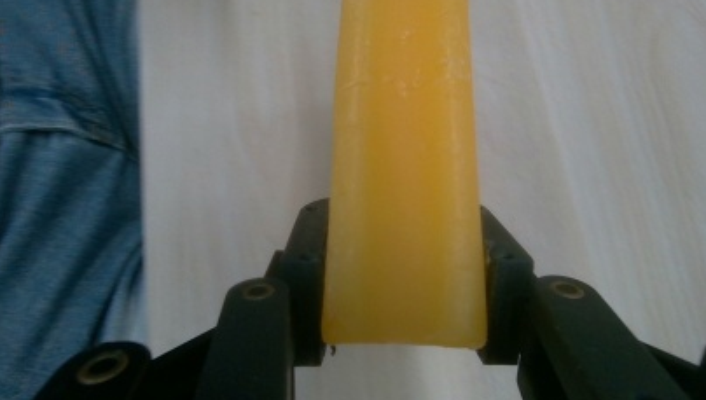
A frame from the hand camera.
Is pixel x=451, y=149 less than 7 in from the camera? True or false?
true
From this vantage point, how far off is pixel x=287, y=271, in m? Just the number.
0.075
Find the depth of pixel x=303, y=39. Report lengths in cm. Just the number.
18.6
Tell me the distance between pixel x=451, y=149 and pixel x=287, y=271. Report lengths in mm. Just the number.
42
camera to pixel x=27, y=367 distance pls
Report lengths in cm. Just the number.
19.5
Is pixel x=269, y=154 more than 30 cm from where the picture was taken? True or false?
false
